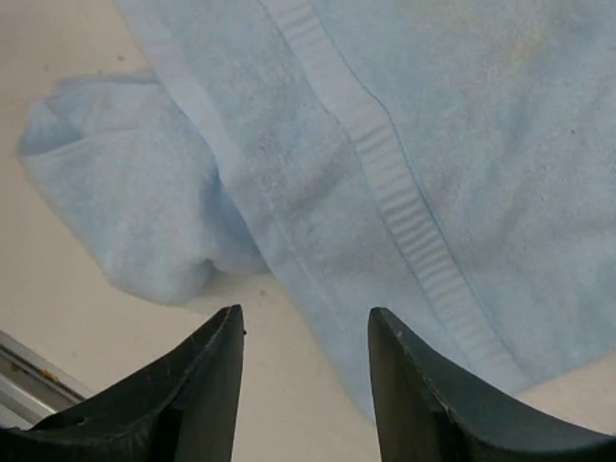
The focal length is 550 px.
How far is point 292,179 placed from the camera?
26.4 centimetres

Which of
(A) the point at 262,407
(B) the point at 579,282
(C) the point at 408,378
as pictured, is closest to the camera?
(C) the point at 408,378

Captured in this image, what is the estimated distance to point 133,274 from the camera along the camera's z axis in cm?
27.6

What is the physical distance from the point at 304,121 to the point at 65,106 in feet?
0.471

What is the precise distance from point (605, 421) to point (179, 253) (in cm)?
21.3

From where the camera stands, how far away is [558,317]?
252mm

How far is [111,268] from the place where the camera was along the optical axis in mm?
282

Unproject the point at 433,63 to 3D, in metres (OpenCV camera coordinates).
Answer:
(0.059, -0.079, 0.261)

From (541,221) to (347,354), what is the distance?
0.115 meters

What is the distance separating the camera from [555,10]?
0.245 m

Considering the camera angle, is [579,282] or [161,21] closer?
[579,282]

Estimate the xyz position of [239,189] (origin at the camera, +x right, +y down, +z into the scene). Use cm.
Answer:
(-3.2, -1.9, 25.4)

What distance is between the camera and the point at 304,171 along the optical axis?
26.6 centimetres

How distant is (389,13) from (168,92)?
0.369 ft

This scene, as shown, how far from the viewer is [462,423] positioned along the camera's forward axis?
70mm

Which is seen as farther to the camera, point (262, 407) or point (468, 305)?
point (262, 407)

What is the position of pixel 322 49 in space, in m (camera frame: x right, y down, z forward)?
(0.007, -0.090, 0.275)

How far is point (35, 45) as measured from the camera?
1.056 feet

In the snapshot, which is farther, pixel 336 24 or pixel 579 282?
pixel 336 24

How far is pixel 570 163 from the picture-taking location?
247 mm

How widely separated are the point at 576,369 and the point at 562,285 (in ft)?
0.133

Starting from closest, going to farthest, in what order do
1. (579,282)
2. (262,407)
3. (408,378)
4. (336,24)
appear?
(408,378), (579,282), (336,24), (262,407)

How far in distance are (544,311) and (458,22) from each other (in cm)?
14.1
